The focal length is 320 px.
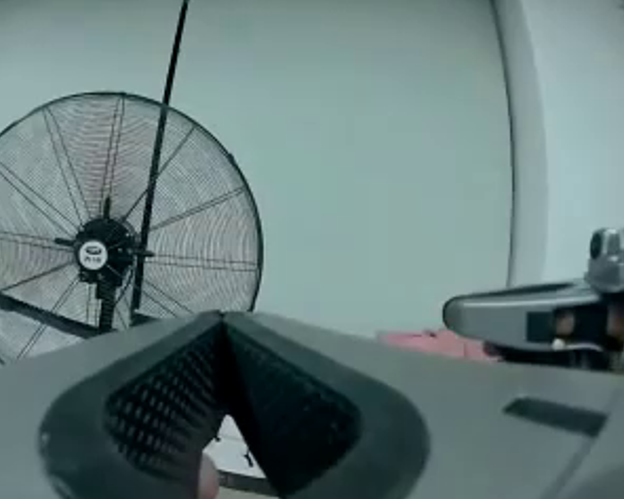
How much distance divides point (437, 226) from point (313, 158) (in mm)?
654

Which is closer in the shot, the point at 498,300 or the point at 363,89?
the point at 498,300

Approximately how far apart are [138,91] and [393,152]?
1.308 m

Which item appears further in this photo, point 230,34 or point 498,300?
point 230,34

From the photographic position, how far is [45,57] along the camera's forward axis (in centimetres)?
116.7

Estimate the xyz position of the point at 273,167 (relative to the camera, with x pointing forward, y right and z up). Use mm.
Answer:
(1413, -169, 369)

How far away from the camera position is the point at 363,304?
59.94 inches

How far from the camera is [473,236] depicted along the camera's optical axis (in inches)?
60.46

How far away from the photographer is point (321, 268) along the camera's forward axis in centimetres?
148.8

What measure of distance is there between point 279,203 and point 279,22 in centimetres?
93.3

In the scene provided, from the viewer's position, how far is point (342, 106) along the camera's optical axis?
141.1cm

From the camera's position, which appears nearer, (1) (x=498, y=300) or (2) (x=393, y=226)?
(1) (x=498, y=300)

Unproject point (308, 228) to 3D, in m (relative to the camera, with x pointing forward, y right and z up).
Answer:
(1.462, -0.013, 0.092)

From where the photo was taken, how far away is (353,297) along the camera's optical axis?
1.515 metres

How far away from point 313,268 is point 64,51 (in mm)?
1839

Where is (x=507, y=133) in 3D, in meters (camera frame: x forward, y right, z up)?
(1.505, 1.012, 0.511)

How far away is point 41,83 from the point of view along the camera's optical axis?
118.7cm

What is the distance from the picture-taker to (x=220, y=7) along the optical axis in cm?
128.5

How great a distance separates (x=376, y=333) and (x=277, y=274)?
1.735ft

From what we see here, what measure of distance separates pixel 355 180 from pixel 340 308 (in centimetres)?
58.0

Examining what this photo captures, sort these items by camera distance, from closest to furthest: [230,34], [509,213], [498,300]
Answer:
[498,300] < [230,34] < [509,213]

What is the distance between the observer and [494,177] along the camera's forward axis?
151.9cm

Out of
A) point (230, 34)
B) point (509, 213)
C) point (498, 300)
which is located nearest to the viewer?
point (498, 300)
